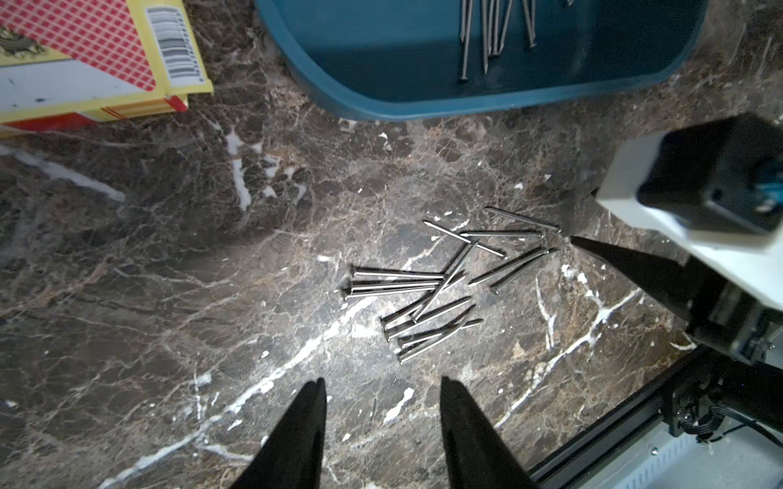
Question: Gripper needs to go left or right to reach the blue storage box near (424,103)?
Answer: Right.

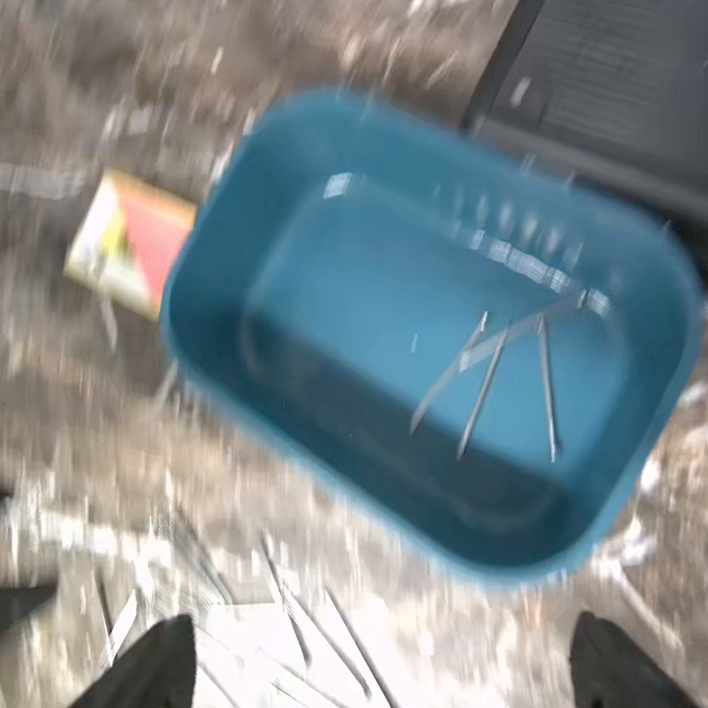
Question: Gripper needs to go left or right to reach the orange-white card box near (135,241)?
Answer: Left.

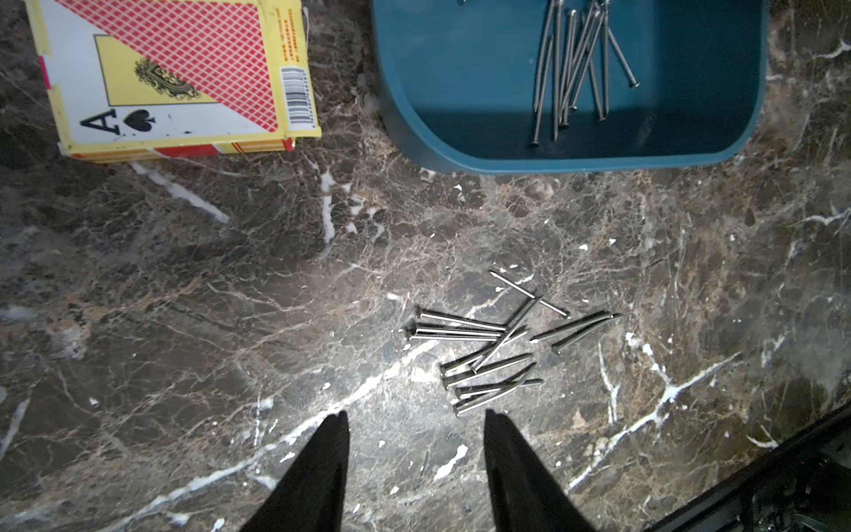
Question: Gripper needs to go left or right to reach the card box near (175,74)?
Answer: Left.

